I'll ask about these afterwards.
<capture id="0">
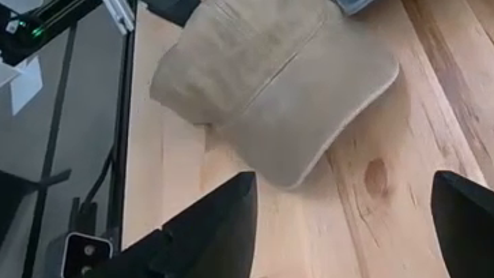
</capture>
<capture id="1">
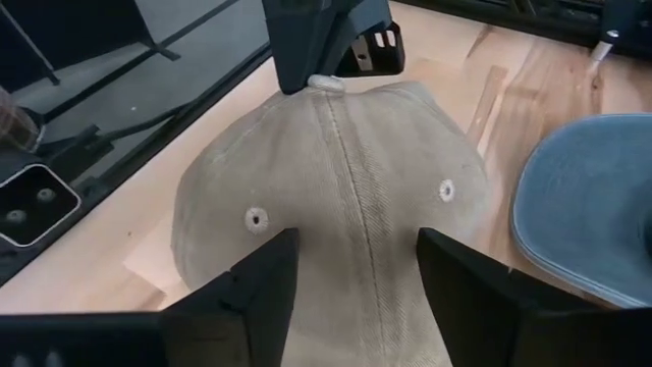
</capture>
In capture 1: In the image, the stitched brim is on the right.
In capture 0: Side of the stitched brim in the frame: right.
